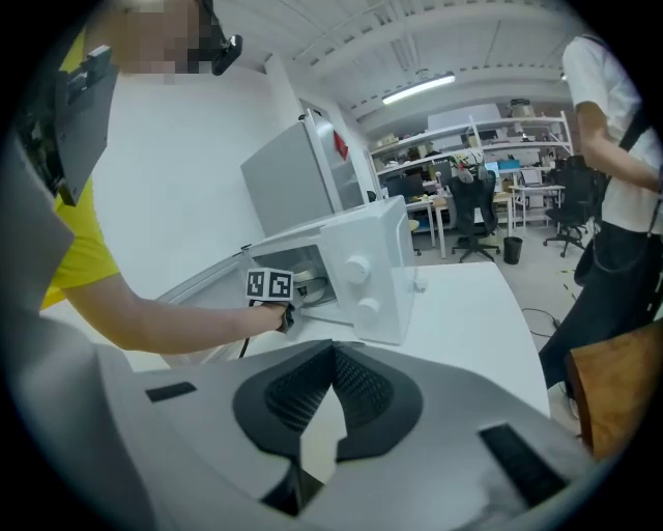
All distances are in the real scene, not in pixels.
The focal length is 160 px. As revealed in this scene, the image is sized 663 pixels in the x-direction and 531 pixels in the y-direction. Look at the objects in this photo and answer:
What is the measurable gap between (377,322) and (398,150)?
3.74m

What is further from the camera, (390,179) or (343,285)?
(390,179)

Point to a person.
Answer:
(622, 156)

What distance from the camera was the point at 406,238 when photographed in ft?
1.14

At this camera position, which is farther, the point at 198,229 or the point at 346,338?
the point at 198,229

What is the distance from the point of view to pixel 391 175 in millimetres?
3117

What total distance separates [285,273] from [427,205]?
2.57 meters

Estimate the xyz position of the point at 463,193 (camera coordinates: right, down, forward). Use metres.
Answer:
(1.386, -0.732, 1.272)

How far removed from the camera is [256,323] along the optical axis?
0.29 m

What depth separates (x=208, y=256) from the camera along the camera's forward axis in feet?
2.50

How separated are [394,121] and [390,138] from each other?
831 mm

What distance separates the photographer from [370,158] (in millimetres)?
2707

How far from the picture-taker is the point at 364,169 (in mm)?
2605

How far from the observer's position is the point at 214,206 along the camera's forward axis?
79.1 centimetres

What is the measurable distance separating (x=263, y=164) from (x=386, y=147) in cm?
271.9

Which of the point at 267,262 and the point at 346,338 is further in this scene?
the point at 267,262

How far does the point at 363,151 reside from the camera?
2681 mm

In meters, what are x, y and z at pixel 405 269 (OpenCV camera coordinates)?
(0.153, 0.011, 0.303)
